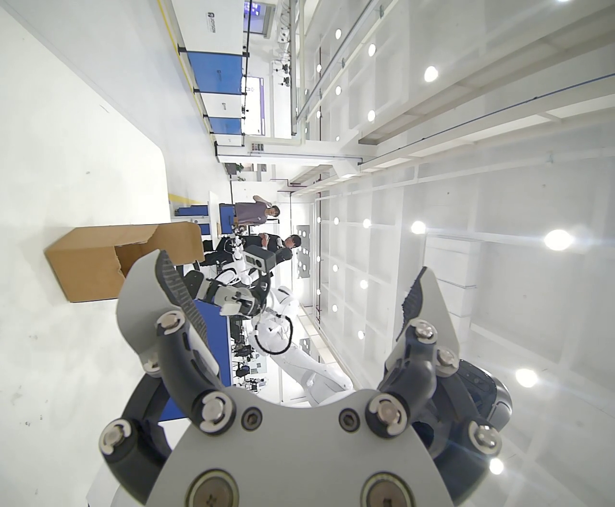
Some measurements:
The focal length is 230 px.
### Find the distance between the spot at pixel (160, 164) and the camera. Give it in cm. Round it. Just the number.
70

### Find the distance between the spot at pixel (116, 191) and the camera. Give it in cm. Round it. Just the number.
44

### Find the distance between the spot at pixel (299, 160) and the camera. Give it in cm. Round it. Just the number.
597

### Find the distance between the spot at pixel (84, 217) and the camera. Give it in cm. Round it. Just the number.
35

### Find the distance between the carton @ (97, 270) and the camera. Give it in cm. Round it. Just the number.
29

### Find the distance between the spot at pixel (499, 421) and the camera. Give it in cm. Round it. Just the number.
48

